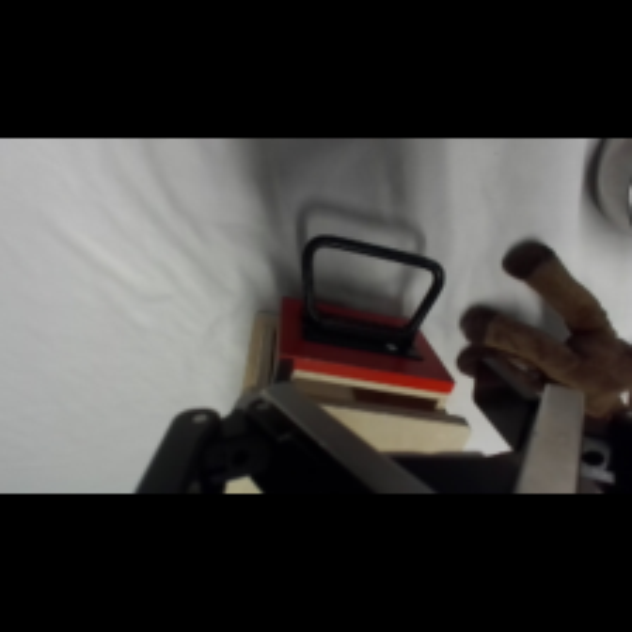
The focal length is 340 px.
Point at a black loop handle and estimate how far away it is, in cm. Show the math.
Location: (402, 339)
Edges: (303, 279), (429, 307)
Size in pixels = sqrt((429 - 303)^2 + (307 - 279)^2) = 129 px
True size: about 9.7 cm
Distance = focal length * true size / size in pixels = 340 * 9.7 / 129 = 25.6 cm
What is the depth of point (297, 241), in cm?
27.2
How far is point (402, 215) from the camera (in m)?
0.268
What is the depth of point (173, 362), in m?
0.318
